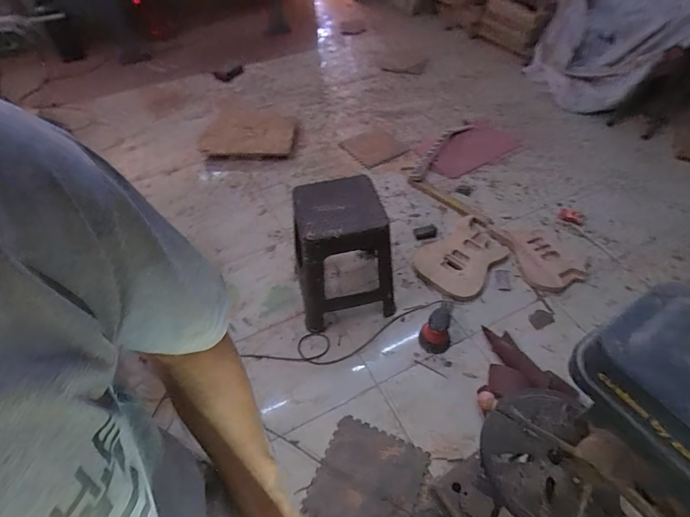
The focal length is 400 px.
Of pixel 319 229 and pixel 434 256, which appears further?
pixel 434 256

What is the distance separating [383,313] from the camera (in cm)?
154.2

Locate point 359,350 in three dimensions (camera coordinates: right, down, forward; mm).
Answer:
(52, 338, 1467)

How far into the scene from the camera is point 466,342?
1445mm

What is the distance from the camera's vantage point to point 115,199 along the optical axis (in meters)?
0.220

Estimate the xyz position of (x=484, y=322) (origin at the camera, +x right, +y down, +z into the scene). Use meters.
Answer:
(0.543, 0.248, 1.554)

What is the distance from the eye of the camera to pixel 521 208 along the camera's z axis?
6.164 ft

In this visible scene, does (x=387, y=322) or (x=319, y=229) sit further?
(x=387, y=322)

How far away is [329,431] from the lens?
129.0 cm

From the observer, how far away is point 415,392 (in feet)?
4.499

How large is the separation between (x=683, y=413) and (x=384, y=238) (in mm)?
858

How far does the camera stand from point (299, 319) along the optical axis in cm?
151.8

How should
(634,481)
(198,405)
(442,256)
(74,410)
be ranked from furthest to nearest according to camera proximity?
(442,256) → (634,481) → (198,405) → (74,410)

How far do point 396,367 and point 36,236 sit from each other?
4.467ft

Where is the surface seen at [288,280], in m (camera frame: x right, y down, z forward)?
(-0.238, 0.093, 1.672)

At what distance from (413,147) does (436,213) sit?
18.95 inches

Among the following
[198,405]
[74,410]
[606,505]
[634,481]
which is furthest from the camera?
[606,505]

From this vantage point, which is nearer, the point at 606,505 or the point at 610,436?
the point at 610,436

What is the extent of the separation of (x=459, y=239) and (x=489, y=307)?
325mm

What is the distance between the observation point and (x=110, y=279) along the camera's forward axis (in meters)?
0.219

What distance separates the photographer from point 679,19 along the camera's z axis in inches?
79.52

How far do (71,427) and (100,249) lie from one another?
0.088m

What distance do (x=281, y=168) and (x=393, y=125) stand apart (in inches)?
29.02
